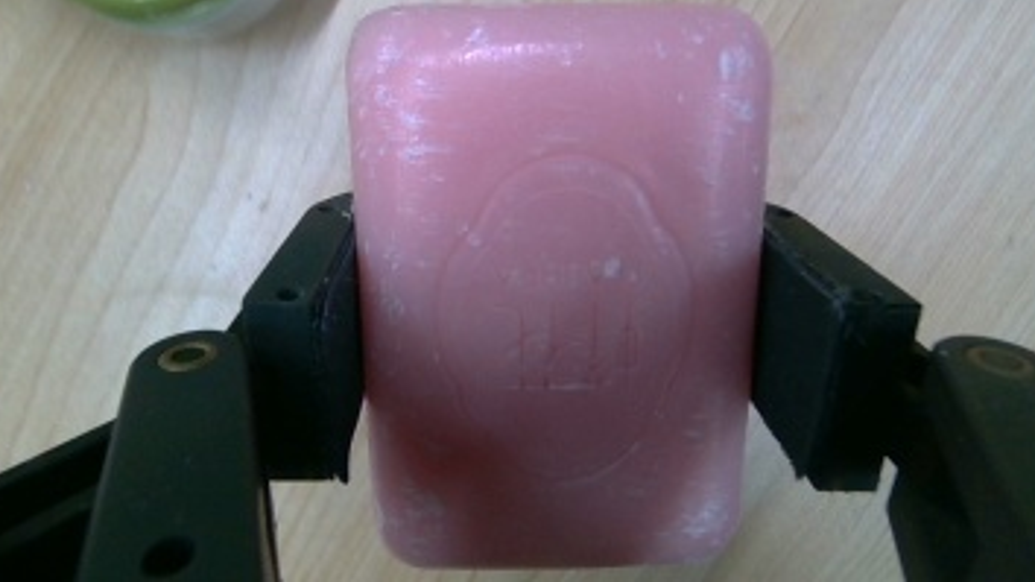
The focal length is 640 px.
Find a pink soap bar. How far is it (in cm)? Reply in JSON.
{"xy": [556, 124], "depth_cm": 7.3}
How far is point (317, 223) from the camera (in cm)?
8.9
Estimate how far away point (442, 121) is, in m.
0.073
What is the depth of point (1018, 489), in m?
0.051
